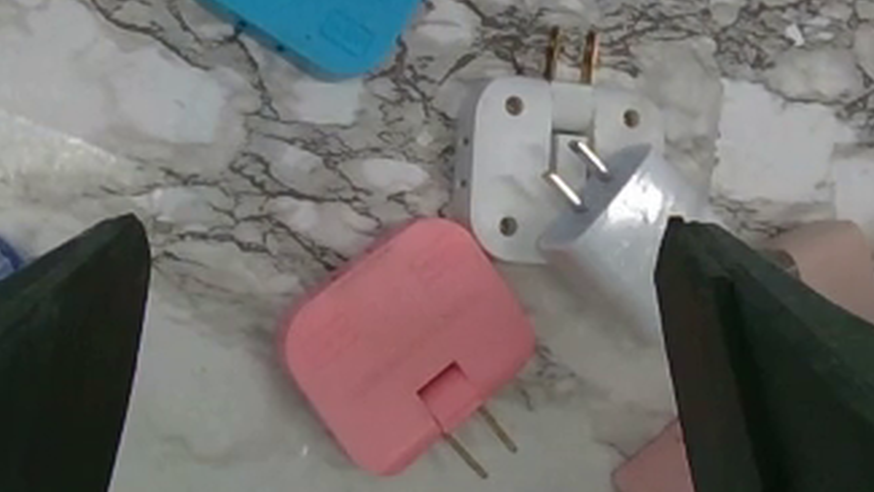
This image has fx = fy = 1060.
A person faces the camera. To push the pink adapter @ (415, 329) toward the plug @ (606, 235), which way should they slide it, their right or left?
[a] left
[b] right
a

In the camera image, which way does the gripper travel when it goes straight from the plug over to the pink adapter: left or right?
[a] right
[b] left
b

